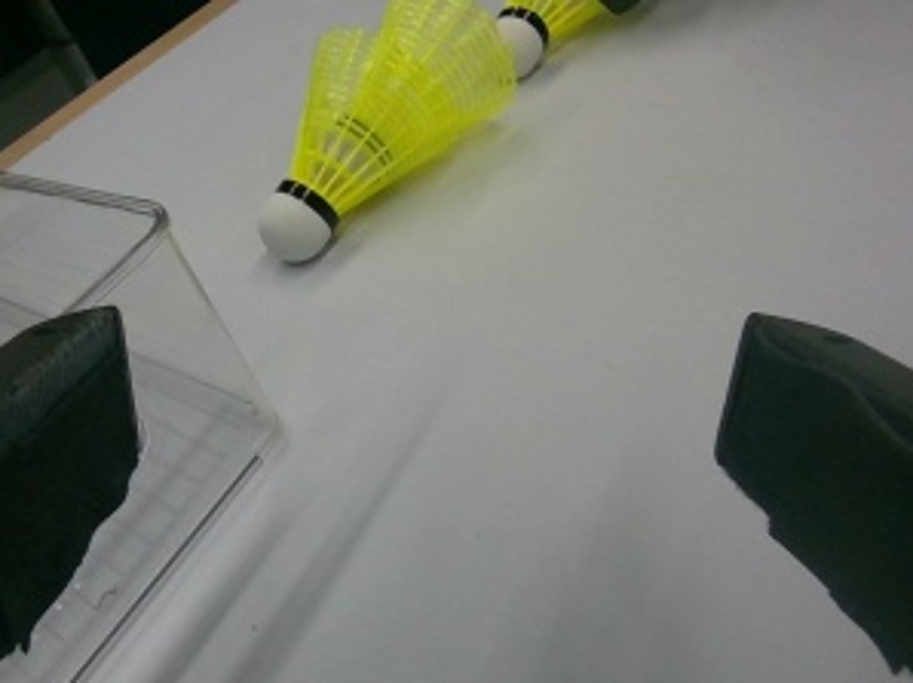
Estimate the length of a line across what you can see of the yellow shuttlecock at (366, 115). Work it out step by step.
Physical size ≈ 5.6 cm
Opposite edges: (317, 53), (408, 168)
Size in the image = √((408 - 317)² + (168 - 53)²) = 147 px
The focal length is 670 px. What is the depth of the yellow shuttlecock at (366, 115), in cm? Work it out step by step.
Depth = focal length × physical size / size in the image = 670 × 5.6 / 147 = 25.5 cm
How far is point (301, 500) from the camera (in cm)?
18.3
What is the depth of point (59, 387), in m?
0.082
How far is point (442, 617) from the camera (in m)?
0.151
